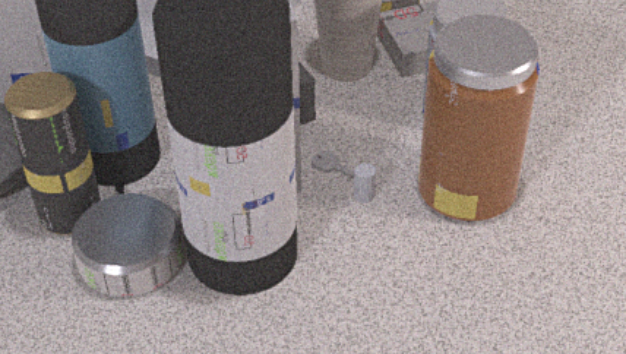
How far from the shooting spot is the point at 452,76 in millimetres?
732

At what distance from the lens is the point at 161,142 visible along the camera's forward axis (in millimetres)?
897

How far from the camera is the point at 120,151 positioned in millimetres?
832

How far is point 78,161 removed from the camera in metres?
0.771

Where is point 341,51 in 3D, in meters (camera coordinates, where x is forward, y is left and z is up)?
(0.926, -0.026, 0.114)

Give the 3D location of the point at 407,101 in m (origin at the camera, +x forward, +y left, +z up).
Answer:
(0.933, -0.086, 0.069)

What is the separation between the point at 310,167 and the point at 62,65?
0.230 metres

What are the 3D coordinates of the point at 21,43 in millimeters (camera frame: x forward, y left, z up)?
(860, 251, 115)

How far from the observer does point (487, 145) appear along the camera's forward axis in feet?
2.493

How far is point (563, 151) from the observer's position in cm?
88.3

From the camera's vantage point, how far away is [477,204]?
2.637 feet

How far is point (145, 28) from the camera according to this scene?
98.1 centimetres

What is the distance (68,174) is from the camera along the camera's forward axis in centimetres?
77.1

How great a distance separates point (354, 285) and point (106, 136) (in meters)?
0.236
